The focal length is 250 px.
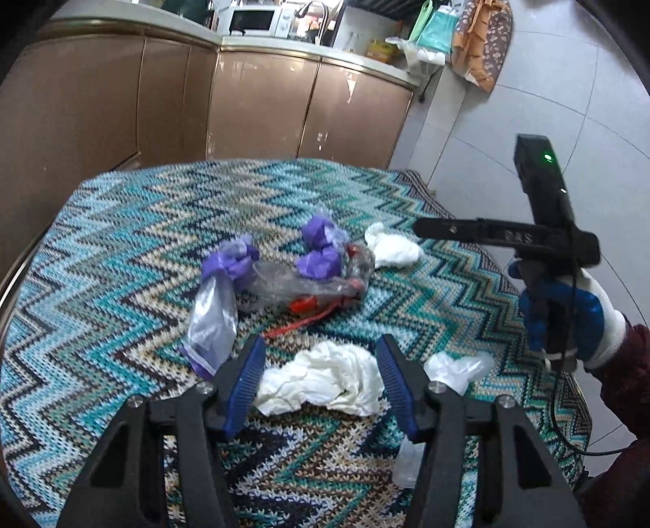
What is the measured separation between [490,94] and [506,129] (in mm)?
193

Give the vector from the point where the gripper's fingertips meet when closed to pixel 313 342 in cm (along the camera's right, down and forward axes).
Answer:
(-0.5, 1.1, 3.0)

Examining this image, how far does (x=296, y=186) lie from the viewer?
321mm

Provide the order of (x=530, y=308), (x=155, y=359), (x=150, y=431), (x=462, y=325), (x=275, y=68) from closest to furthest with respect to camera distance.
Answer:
1. (x=150, y=431)
2. (x=155, y=359)
3. (x=530, y=308)
4. (x=462, y=325)
5. (x=275, y=68)

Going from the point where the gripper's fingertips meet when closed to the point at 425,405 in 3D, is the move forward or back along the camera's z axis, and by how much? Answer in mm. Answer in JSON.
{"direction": "back", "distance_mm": 62}

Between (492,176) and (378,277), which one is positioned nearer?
(378,277)

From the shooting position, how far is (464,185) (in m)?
0.809

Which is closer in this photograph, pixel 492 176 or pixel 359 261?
pixel 359 261

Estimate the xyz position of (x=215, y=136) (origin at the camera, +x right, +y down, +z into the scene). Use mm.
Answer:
(-494, -641, 959)

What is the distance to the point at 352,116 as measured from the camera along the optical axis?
96.6 centimetres

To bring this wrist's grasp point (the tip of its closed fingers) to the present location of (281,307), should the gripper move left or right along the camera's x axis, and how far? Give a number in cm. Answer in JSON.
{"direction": "left", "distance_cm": 2.8}

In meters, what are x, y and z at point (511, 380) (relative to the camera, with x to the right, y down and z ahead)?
(0.178, 0.100, 0.167)

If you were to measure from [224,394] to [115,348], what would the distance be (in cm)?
10.7

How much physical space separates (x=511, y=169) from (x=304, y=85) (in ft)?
2.878

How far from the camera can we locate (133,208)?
0.211 metres

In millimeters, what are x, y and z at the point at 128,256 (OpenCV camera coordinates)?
(-166, -15, 167)

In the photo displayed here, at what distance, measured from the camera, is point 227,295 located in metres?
0.140

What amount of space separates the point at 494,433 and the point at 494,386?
0.153 meters

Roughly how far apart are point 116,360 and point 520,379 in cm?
33.3

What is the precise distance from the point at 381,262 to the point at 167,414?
20.6 cm

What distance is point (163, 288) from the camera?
15.7 centimetres

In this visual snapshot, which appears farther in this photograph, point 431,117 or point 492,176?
point 431,117

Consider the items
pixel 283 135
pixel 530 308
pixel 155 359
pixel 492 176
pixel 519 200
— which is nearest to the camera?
pixel 155 359

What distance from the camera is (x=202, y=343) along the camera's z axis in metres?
0.118

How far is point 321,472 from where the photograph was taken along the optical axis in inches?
3.95

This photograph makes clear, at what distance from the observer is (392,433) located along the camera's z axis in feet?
0.407

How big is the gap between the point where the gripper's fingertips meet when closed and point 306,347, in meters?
0.031
